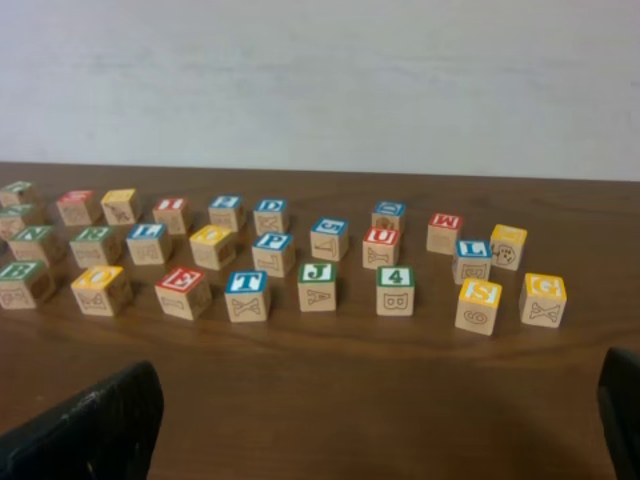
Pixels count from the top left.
Before grasping the yellow block near (479,292), does the gripper need to go left? No
How far is the small wooden cube near (544,295) laterally from where the fingertips are? Right: 13.5 cm
In gripper-forward terms, how far away is the small wooden cube near (544,295) from the tips? 21.8 cm
